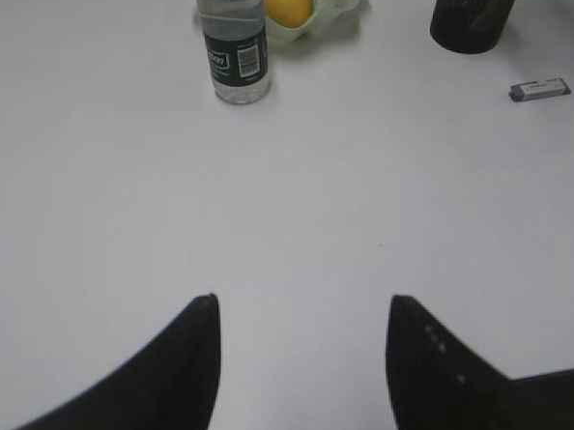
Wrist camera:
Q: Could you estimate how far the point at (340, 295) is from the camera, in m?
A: ~0.350 meters
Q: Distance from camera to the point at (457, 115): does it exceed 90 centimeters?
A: no
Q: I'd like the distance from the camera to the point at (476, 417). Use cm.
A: ~6.9 centimeters
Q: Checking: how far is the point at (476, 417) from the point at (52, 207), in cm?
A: ~39.6 centimeters
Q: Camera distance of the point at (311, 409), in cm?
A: ~30.5 centimeters
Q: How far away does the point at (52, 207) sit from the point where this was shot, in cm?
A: ~39.6 centimeters
